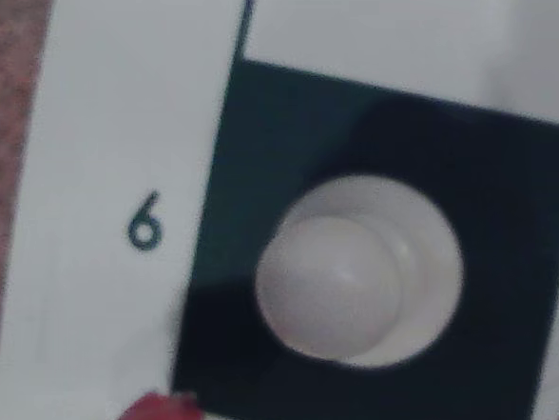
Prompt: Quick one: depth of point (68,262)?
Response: Approximately 4.9 inches.

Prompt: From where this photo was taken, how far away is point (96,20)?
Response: Approximately 4.8 inches.

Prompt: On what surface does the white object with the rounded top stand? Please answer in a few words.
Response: A green and white chessboard

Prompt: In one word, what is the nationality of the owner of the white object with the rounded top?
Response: The photo does not show who owns the object, so I cannot tell the owner's nationality.

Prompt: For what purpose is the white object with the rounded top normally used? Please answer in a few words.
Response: Playing chess

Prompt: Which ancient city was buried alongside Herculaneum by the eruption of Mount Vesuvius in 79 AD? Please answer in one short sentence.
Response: The city of Pompeii was buried by the eruption.

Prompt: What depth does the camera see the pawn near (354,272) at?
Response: Approximately 3.9 inches.

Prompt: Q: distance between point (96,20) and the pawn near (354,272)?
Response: Approximately 1.7 inches.

